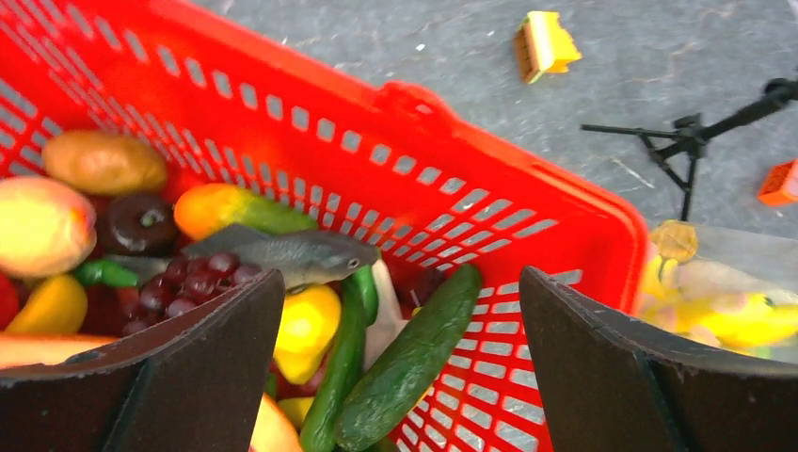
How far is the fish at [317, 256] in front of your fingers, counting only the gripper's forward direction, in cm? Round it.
About 11 cm.
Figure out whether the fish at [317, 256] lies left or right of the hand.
Left, that's it.
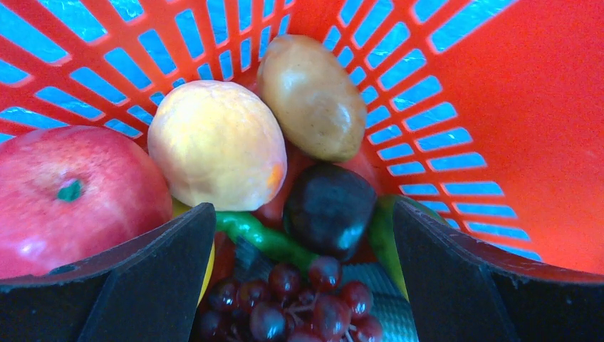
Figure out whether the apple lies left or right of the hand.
Left, that's it.
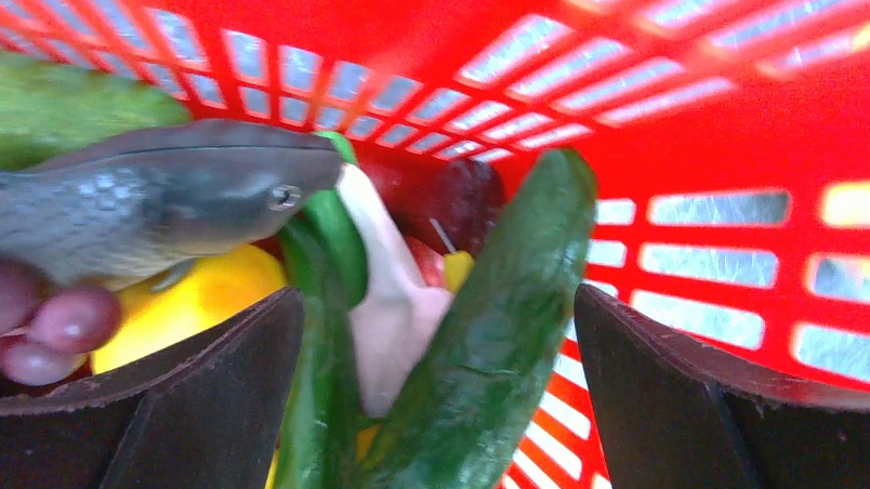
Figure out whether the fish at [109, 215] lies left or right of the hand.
Left, that's it.
